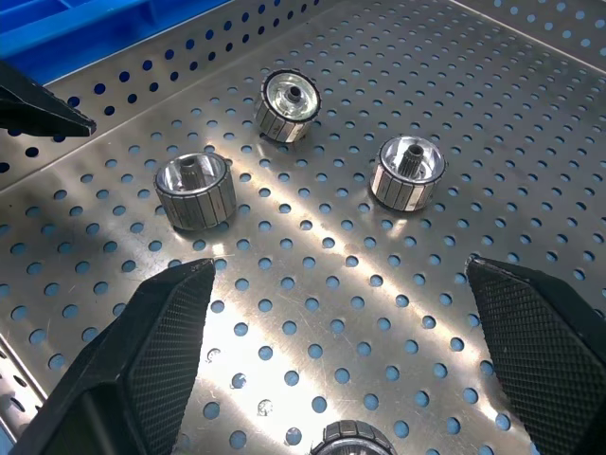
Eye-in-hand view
Compute the depth of the steel tray at pixel (530, 122) in camera coordinates. Answer in inches.
about 10.7 in

How far is the blue tray at pixel (86, 29) from where the picture was taken, in inches?
about 7.6 in

Depth reading at the spot at pixel (411, 179), in inches?
about 7.8 in

How far from the camera would you say the spot at pixel (150, 142) is, in inches?
about 9.0 in

